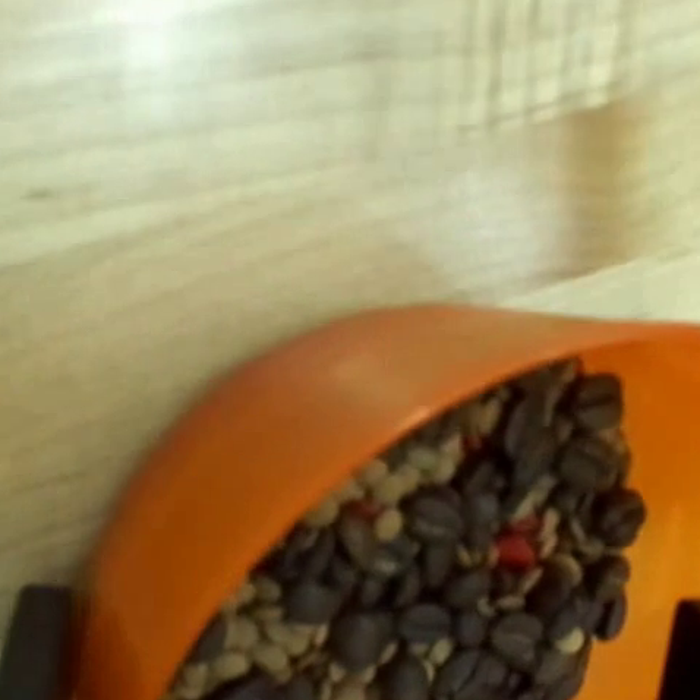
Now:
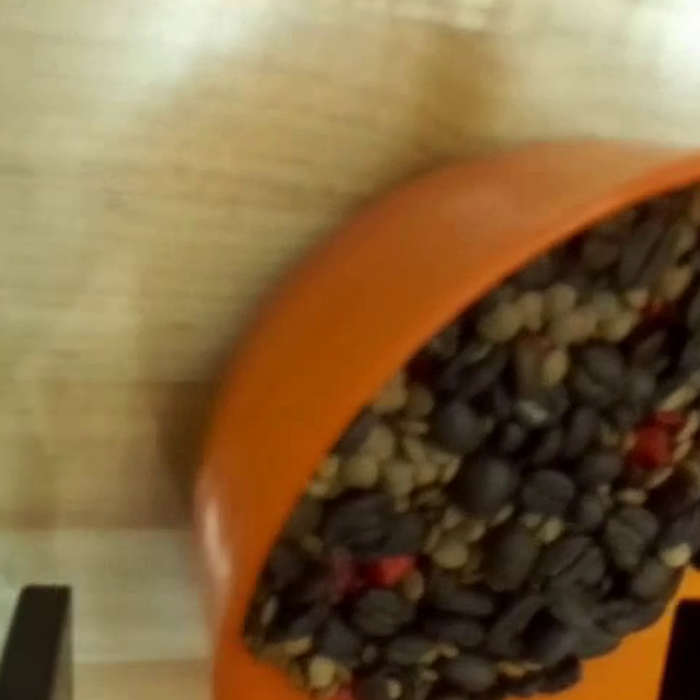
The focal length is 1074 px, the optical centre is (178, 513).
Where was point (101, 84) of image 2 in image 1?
[315, 273]
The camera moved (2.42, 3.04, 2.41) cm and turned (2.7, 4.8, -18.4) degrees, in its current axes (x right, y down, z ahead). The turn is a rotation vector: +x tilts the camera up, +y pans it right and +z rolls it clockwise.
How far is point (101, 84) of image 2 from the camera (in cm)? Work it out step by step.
Match in image 1: (315, 273)
Lens distortion: small
Without the rotation = (315, 273) rotated by (-2.7, -4.8, 18.4) degrees = (284, 367)
Parallax in y = 367 - 84 = 283 px
Pixels from centre = 367 - 513 = -146 px
Depth = (focal length × move down - pixels from centre × move ahead) / parallax = (1074 × 3.04 - (-146) × 2.41) / 283 = (3264.96 - (-351.86)) / 283 = 3616.82 / 283 = 12.8 cm
